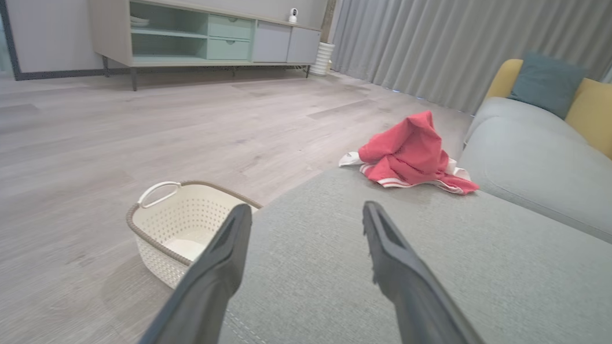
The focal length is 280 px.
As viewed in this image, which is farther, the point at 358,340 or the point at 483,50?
the point at 483,50

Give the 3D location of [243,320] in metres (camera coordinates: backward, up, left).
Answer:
(-0.232, -0.127, 0.053)

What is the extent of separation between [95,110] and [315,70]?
2.527 m

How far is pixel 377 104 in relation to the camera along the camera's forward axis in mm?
2731

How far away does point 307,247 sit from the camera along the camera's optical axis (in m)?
0.295

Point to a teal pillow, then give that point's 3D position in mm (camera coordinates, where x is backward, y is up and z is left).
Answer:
(546, 82), at (-2223, 714, -1916)

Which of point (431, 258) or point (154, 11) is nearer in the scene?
point (431, 258)

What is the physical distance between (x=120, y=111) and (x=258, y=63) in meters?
1.314

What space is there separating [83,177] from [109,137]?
314mm

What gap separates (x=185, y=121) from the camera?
4.737 feet

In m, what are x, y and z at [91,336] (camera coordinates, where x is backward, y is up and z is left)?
(-0.481, -0.301, 0.391)

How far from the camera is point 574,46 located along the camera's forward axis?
2.772 meters

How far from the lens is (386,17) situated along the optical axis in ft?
11.793

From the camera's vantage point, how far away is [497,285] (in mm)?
278

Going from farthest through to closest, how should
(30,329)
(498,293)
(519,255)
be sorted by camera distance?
(30,329) > (519,255) > (498,293)

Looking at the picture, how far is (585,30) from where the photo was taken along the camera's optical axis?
2.690m

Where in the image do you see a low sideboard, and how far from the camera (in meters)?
(196,33), 1.941 meters

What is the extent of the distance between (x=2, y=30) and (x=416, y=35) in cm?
369.1

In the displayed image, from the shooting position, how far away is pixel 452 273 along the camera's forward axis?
286 mm
